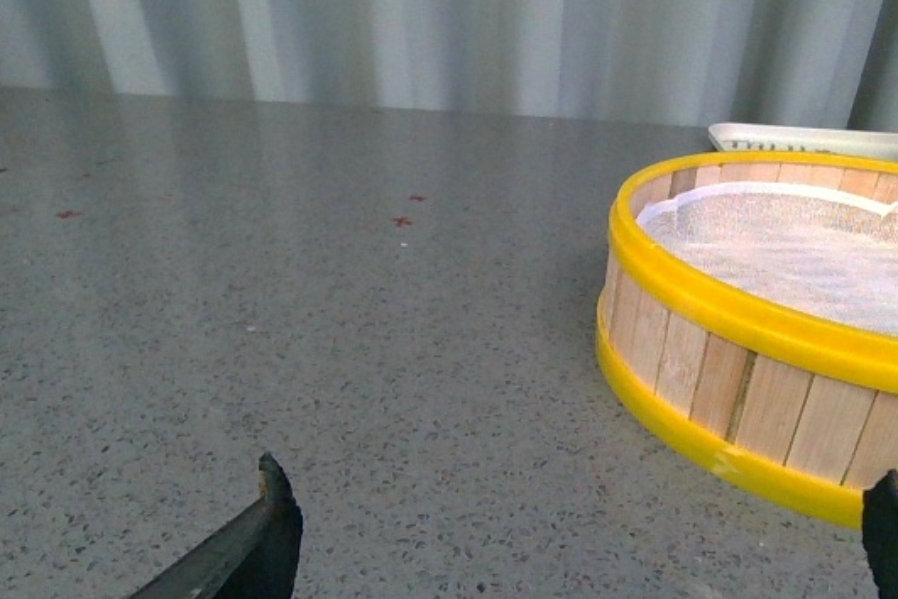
1. For alignment with the wooden steamer basket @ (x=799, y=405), would you move the gripper left or right?
right
2. How far ahead of your fingertips is the wooden steamer basket, counting only the way the gripper faces, in cm? Just the number.
9.6
